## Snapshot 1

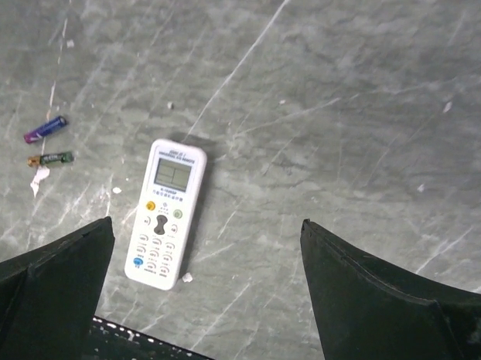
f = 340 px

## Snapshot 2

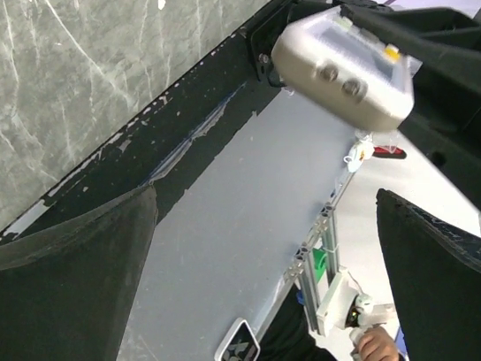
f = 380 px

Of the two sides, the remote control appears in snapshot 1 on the left.
